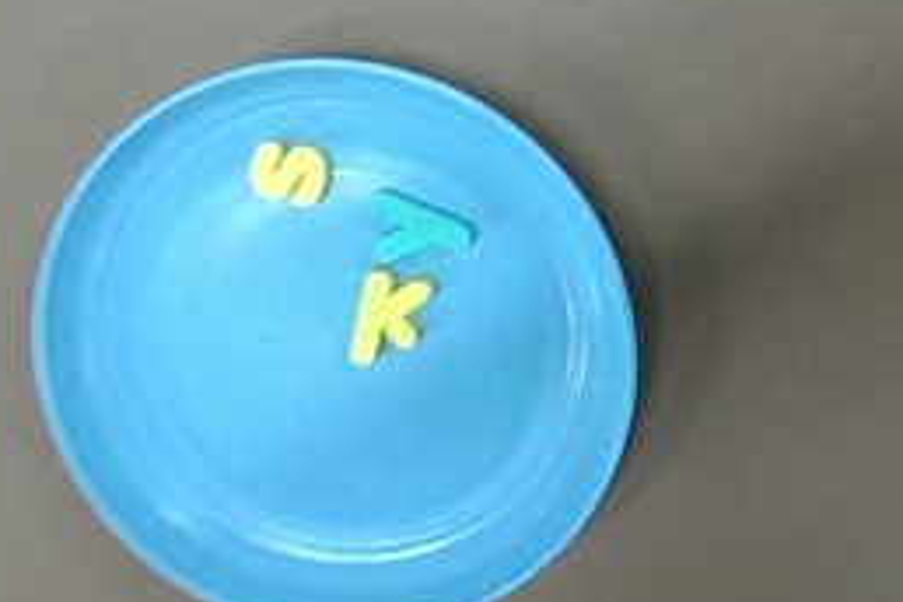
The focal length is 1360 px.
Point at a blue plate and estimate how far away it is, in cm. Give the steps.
Position in the image: (341, 362)
Edges: (36, 348), (635, 348)
Size in the image = 635 − 36 = 599 px
True size ≈ 19.7 cm
Distance from the camera = focal length × true size ÷ size in the image = 1360 × 19.7 ÷ 599 = 44.7 cm
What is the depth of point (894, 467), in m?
0.45
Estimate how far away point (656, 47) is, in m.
0.43
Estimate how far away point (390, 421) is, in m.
0.46
